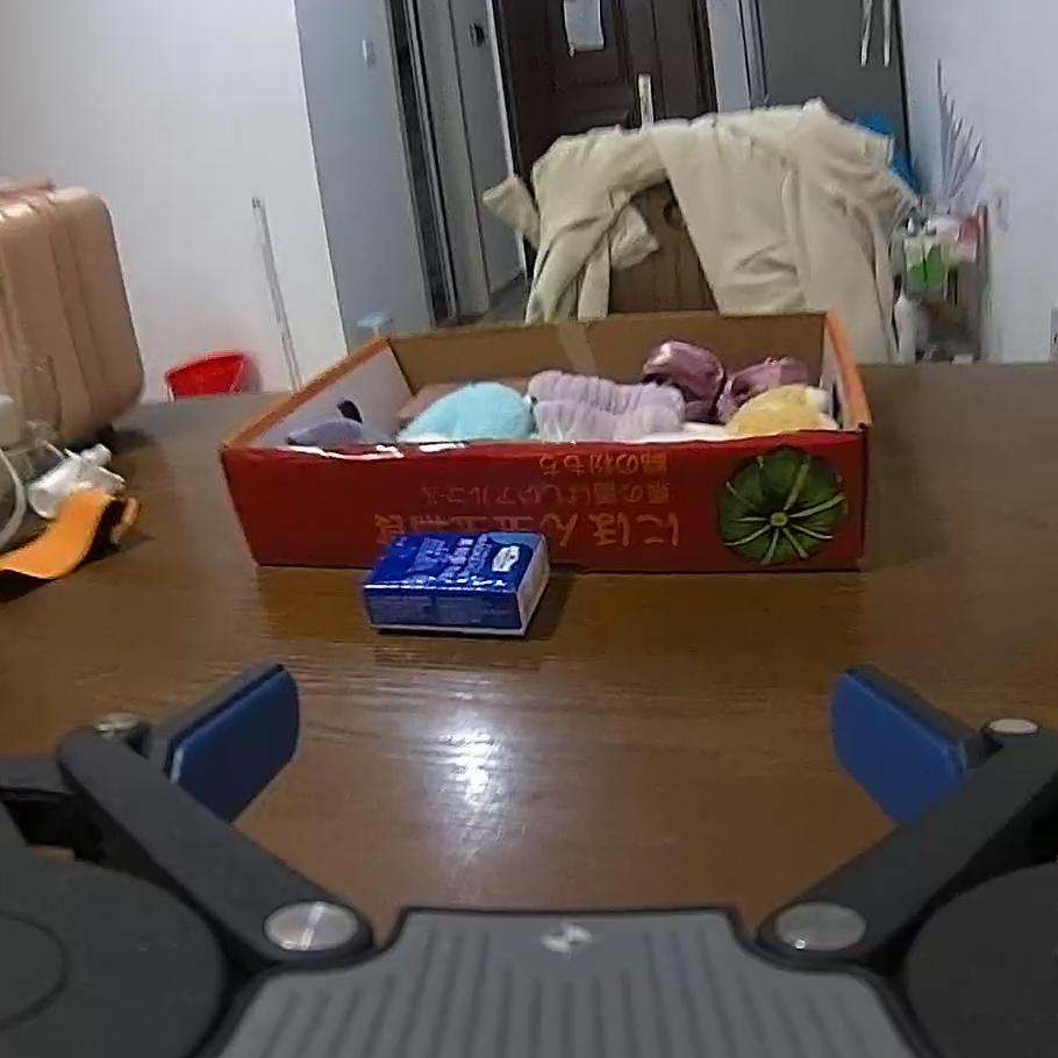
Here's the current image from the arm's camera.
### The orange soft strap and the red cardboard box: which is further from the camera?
The orange soft strap.

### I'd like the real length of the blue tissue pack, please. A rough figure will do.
0.08 m.

